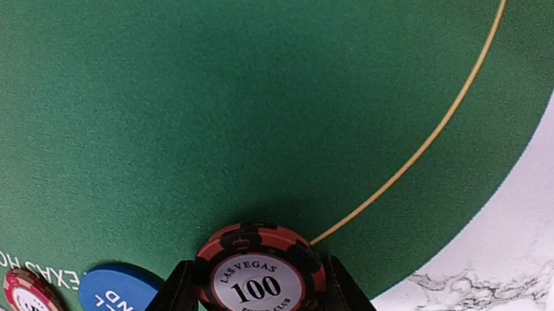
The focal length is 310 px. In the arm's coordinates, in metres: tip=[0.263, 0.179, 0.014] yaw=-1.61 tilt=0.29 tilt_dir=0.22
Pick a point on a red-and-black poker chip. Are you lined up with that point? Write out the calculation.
Red-and-black poker chip: pixel (261, 278)
Where the gripper would land: (257, 275)
Error right in the picture: about 0.002 m
Error up in the picture: about 0.009 m
Picture right, in the arm's axes = (cos(yaw), sin(yaw)) = (cos(-1.61), sin(-1.61)) = (-0.039, -0.999)
Picture up, in the arm's axes = (-sin(yaw), cos(yaw)) = (0.999, -0.039)
Move = error right * picture right + error up * picture up = 0.002 * (-0.039, -0.999) + 0.009 * (0.999, -0.039) = (0.009, -0.002) m
Goal = tip + move = (0.263, 0.179) + (0.009, -0.002) = (0.272, 0.177) m
Length of the move = sqrt(0.009^2 + (-0.002)^2) = 0.009 m
Lined up (within 0.02 m)? 0.009 < 0.02, so yes
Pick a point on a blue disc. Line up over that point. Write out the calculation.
Blue disc: pixel (116, 298)
Where the gripper would land: (257, 275)
Error right in the picture: about -0.055 m
Error up in the picture: about -0.019 m
Picture right, in the arm's axes = (cos(yaw), sin(yaw)) = (cos(-1.61), sin(-1.61)) = (-0.039, -0.999)
Picture up, in the arm's axes = (-sin(yaw), cos(yaw)) = (0.999, -0.039)
Move = error right * picture right + error up * picture up = -0.055 * (-0.039, -0.999) + (-0.019) * (0.999, -0.039) = (-0.017, 0.056) m
Goal = tip + move = (0.263, 0.179) + (-0.017, 0.056) = (0.246, 0.235) m
Length of the move = sqrt((-0.017)^2 + 0.056^2) = 0.059 m
Lined up already (within 0.02 m)? 0.059 >= 0.02, so no
